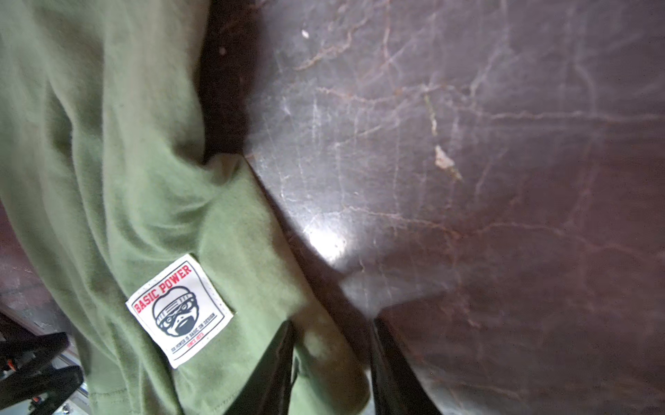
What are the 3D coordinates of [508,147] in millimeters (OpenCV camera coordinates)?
(51, -15, 66)

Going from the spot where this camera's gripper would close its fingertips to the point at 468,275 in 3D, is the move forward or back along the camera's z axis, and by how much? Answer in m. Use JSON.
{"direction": "back", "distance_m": 0.017}

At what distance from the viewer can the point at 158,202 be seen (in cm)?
9.2

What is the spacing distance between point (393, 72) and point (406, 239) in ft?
0.17

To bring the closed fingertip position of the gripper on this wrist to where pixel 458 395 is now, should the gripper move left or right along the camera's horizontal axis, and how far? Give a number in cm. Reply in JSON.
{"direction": "right", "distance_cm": 4.9}

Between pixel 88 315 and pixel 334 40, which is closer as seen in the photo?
pixel 334 40

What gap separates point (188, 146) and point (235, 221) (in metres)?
0.03

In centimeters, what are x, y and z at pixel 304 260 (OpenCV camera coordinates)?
(-1.0, 2.4, 10.1)

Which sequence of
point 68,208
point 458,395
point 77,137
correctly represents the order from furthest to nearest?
point 68,208 > point 77,137 > point 458,395

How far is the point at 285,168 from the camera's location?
0.313ft

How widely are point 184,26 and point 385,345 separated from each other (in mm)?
116

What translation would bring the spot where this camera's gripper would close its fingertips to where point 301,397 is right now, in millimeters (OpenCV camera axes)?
(-11, 31, 9)

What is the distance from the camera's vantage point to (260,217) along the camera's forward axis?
0.317 feet

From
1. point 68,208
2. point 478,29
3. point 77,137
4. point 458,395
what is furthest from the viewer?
point 68,208

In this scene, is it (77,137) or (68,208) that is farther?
(68,208)

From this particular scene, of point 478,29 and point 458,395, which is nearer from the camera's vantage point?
point 478,29

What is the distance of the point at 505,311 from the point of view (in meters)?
0.07

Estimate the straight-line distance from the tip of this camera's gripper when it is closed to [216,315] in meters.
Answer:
0.06

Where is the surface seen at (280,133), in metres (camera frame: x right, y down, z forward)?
(-0.019, -0.026, 0.093)

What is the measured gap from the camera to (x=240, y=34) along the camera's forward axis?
91 mm

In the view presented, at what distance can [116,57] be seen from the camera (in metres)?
0.09

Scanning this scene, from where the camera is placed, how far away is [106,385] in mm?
176

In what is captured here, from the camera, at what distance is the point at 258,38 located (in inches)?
3.49

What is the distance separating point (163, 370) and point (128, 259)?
67 mm

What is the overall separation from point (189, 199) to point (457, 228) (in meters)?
0.10

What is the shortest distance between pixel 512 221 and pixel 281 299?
8.4 cm

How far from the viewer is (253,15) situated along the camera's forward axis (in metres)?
0.09
